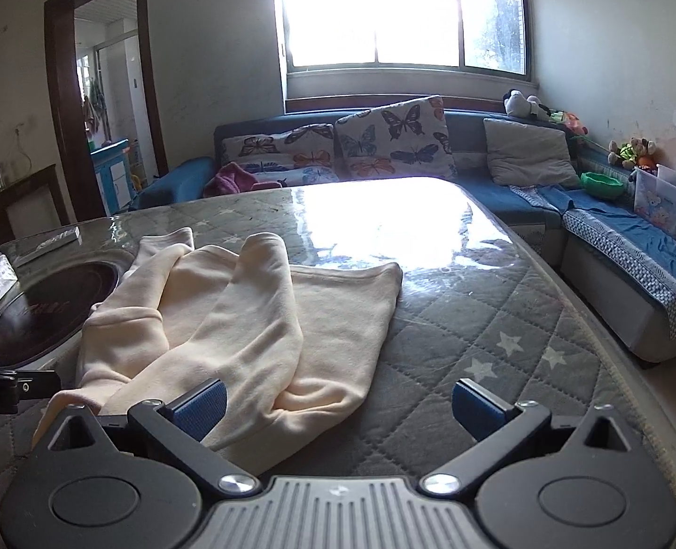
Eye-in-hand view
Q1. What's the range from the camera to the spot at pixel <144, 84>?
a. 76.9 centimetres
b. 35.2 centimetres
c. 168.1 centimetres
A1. c

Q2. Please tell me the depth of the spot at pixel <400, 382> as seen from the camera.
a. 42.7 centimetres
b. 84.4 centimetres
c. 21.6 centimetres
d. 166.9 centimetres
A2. c

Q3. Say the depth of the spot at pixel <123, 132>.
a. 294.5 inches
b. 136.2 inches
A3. b

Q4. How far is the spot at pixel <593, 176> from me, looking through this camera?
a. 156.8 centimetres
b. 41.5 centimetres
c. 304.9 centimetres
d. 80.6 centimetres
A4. a

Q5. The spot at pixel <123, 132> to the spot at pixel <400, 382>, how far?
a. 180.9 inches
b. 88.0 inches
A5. a

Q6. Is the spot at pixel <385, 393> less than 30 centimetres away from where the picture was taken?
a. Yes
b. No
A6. a

